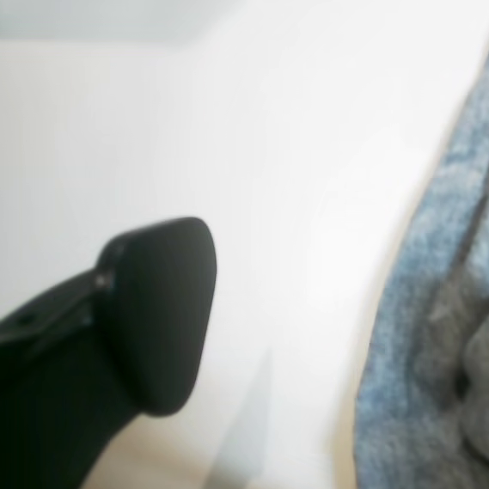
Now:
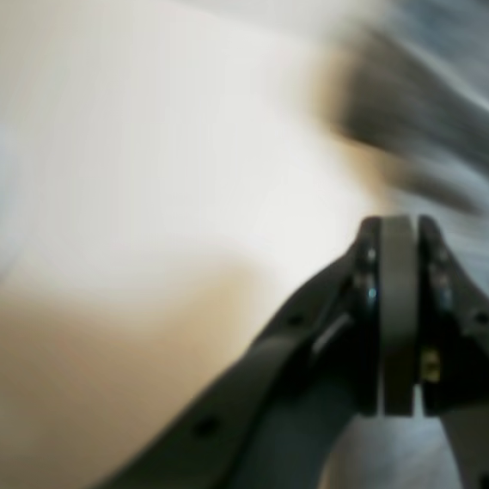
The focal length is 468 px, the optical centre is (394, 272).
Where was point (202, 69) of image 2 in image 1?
[46, 129]
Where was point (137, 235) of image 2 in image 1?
[9, 287]
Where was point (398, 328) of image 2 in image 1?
moved
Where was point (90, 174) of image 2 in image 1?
out of view
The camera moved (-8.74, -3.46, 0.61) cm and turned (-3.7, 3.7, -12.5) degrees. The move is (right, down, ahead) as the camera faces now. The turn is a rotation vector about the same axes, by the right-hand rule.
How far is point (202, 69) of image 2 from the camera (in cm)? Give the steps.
Match in image 1: (46, 129)
Lens distortion: small
With the camera's turn undone = (46, 129) rotated by (3.7, -3.7, 12.5) degrees = (33, 5)
Shift in x = 33 - 202 = -169 px
Pixels from centre = 33 - 394 = -361 px
Depth = (focal length * move right - pixels from centre * move ahead) / shift = (468 * (-8.74) - (-361) * 0.61) / (-169) = (-4090.32 - (-220.21)) / (-169) = -3870.11 / (-169) = 22.9 cm
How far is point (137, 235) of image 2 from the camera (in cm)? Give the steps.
Match in image 1: (9, 287)
Lens distortion: small
With the camera's turn undone = (9, 287) rotated by (3.7, -3.7, 12.5) degrees = (-37, 164)
Shift in x = -37 - 137 = -174 px
Pixels from centre = -37 - 394 = -431 px
Depth = (focal length * move right - pixels from centre * move ahead) / shift = (468 * (-8.74) - (-431) * 0.61) / (-174) = (-4090.32 - (-262.91)) / (-174) = -3827.41 / (-174) = 22.0 cm
